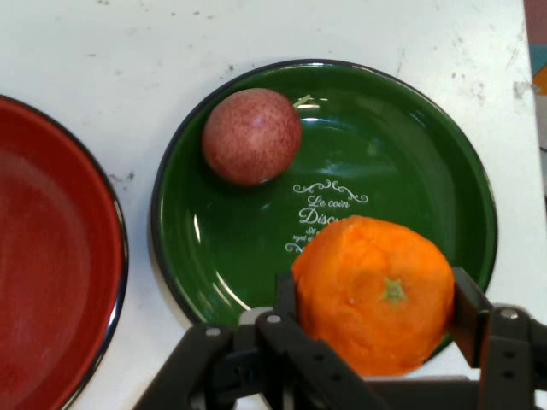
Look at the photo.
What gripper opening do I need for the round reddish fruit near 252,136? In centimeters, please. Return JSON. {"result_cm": 6.3}
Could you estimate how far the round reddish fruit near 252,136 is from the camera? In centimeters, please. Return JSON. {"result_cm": 31.7}
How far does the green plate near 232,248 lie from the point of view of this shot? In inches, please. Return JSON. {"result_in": 13.6}
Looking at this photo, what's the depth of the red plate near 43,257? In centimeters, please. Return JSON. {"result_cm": 33.0}
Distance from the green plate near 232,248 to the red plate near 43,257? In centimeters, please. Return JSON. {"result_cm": 11.9}
